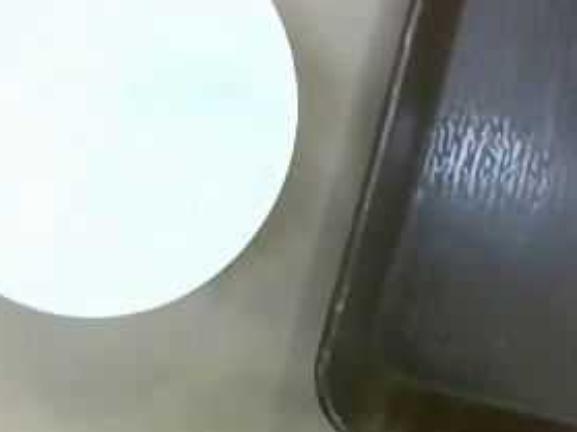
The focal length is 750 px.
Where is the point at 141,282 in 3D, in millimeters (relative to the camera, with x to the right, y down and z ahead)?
(-39, 17, 198)

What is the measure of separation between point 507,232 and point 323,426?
9.3 centimetres

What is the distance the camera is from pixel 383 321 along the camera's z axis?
0.247 meters

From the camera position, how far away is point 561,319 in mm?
247

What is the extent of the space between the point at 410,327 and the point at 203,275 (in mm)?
84

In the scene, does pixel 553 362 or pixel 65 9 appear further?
pixel 553 362

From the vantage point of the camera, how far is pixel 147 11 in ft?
0.618

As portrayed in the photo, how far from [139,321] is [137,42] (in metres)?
0.103

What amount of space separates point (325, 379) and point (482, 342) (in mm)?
61

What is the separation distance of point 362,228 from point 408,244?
0.034 meters

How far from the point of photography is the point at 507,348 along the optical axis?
24.9 cm

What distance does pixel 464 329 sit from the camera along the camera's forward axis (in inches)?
9.76

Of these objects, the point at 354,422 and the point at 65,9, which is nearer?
the point at 65,9

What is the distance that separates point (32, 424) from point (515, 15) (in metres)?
0.222

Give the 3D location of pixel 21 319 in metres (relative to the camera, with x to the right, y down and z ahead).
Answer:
(-0.095, 0.035, 0.253)

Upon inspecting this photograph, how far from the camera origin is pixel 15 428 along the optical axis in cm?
25.9

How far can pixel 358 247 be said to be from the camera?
216 mm

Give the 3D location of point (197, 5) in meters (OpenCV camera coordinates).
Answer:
(-0.023, -0.055, 0.188)

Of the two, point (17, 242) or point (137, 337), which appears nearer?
point (17, 242)

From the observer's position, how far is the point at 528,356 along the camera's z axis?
0.816 ft

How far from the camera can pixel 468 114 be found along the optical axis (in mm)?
237
